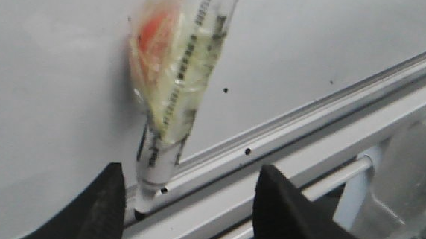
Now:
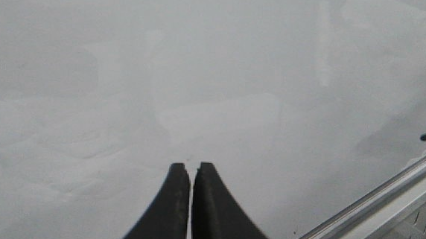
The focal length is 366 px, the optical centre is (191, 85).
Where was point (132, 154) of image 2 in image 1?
out of view
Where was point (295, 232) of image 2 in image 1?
[332, 79]
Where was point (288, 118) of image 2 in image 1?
out of view
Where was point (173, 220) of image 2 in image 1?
on the gripper
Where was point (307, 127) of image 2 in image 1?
out of view
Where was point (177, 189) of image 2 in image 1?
on the gripper
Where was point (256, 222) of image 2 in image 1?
[282, 48]
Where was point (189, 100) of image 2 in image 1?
out of view
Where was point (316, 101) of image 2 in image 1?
out of view
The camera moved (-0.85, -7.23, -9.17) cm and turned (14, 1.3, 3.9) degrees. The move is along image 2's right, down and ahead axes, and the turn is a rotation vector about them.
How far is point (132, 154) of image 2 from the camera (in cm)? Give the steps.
Same point in image 1: out of view, so can't triangulate
Depth by eye ≈ 17.6 cm
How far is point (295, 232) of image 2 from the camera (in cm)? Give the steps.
Same point in image 1: (332, 79)
Lens distortion: small
Without the rotation = (332, 79) rotated by (-14, -1.3, -3.9) degrees = (328, 160)
Disparity in y = 160 - 232 = -72 px
Pixels from centre = 160 - 85 = 75 px
Depth = (focal length × move down - pixels from centre × move ahead) / disparity = (366 × (-7.23) - 75 × (-9.17)) / (-72) = (-2646.18 - (-687.75)) / (-72) = -1958.43 / (-72) = 27.2 cm
